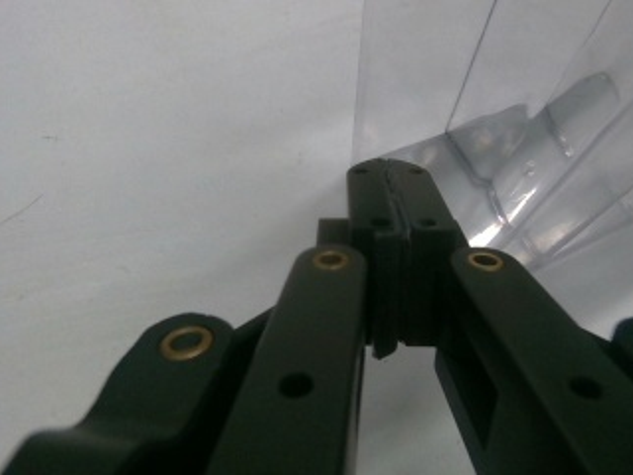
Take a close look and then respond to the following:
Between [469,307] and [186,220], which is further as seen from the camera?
[186,220]

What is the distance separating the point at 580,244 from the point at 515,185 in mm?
30

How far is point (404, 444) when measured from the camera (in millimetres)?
112

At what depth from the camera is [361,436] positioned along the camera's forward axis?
0.370 ft

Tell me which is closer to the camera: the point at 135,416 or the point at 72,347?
the point at 135,416

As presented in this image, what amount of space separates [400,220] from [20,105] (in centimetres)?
15.0

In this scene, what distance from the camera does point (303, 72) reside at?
17.1 cm

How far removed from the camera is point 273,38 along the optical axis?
18.0cm

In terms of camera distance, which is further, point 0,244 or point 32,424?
point 0,244

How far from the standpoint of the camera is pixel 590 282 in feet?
0.43

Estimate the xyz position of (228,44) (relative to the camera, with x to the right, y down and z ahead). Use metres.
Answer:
(-0.035, -0.079, 0.178)

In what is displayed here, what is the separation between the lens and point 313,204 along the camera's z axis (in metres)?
0.14

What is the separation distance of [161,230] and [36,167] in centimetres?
5.0

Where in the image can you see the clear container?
[548, 127]

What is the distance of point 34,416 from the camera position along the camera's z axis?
116 millimetres

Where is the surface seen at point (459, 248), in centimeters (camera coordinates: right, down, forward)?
(3.0, 0.2, 8.7)

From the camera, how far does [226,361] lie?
63 mm

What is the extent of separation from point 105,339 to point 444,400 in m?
0.10
